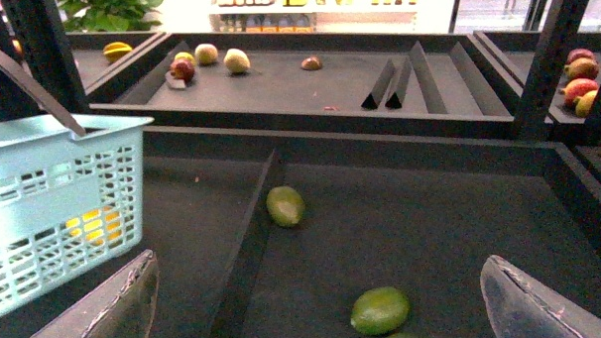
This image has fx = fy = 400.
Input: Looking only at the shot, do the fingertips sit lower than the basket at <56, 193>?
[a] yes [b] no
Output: [a] yes
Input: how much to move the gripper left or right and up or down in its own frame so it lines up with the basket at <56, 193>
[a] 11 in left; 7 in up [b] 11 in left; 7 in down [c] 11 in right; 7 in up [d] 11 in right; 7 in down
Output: [b] 11 in left; 7 in down
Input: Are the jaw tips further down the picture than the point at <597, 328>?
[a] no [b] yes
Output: [a] no
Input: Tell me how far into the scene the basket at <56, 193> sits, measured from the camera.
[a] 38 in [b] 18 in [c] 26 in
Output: [b] 18 in
